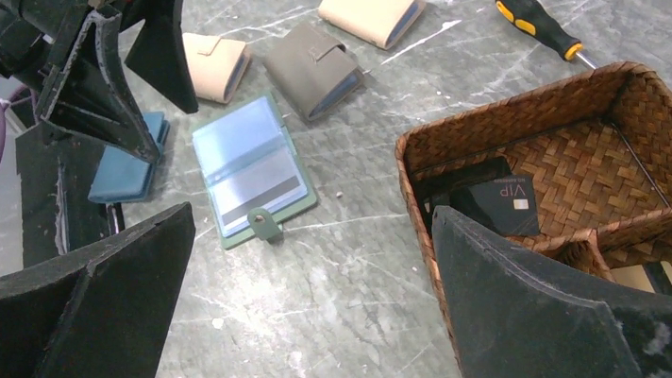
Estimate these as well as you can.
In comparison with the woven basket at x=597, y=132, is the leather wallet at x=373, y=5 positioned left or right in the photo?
Left
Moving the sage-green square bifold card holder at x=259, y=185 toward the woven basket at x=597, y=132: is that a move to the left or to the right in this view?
Right
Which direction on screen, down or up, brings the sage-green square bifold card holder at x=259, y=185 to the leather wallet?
Up
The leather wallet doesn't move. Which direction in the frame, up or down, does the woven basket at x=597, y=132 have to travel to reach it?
Up
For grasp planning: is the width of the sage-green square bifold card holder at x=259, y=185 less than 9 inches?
Yes
